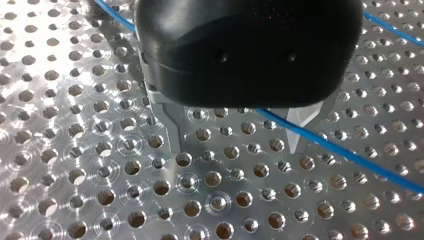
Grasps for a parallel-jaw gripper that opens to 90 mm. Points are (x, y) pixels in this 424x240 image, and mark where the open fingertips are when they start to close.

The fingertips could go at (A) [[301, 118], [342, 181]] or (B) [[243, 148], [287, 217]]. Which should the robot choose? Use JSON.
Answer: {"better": "A", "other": "misses"}

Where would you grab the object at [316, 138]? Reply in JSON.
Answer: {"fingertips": [[303, 110], [329, 193]]}

